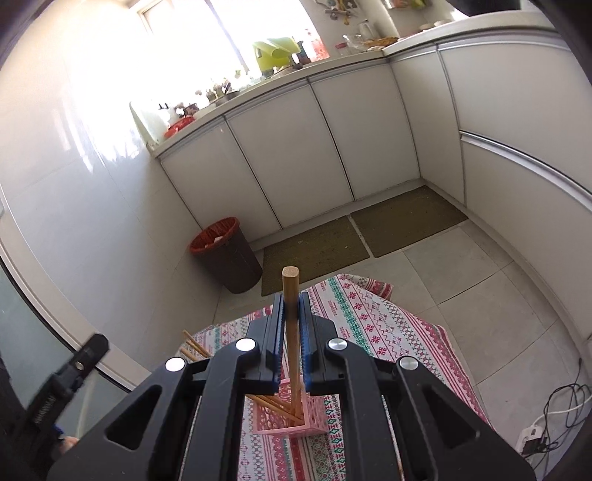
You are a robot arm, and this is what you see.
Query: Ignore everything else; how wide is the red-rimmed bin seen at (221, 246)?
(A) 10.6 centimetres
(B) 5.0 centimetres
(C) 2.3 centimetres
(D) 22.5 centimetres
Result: (D) 22.5 centimetres
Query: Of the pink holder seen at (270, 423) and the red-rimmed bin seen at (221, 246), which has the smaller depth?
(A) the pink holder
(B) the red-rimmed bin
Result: (A) the pink holder
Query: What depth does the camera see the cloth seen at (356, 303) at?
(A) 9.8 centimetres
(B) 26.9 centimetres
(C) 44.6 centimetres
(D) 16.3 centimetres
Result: (C) 44.6 centimetres
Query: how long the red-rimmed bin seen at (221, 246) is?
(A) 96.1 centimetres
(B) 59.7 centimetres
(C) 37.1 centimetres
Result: (C) 37.1 centimetres
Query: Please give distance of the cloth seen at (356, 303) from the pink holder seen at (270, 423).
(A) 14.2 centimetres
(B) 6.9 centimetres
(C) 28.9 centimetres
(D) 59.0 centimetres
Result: (C) 28.9 centimetres
